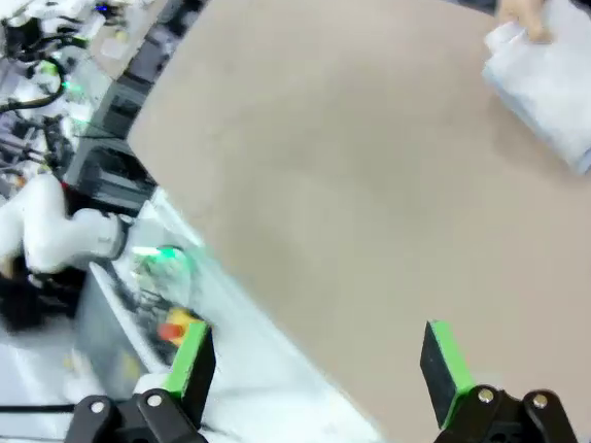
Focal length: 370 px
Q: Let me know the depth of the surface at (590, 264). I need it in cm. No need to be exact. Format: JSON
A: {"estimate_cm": 33}
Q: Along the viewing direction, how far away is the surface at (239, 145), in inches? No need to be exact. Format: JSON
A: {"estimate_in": 28}
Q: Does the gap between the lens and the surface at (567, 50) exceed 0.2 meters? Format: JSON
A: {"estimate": true}
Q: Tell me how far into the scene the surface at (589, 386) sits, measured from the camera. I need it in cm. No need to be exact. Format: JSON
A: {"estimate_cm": 30}
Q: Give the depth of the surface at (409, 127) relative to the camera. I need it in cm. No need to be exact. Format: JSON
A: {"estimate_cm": 50}
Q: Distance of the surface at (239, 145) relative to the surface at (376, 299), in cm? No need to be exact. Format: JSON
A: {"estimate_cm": 40}
